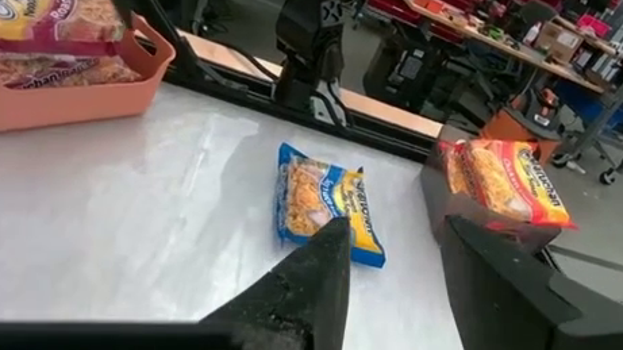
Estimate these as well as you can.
Prompt: I want the one farther from the camera, the surface at (408, 99) or the surface at (260, 218).
Response: surface at (408, 99)

Prompt: Report the depth value at the surface at (539, 246). (in cm) Just the number.
Response: 50

Prompt: Say the depth of the surface at (323, 35). (in cm) Just the number.
Response: 55

Prompt: Could you work out the distance between the surface at (260, 218) and the surface at (408, 99)? (in cm) Just the number.
Response: 265

Prompt: Find the distance between the surface at (435, 111) and the surface at (258, 16). (in cm) Just the number.
Response: 146

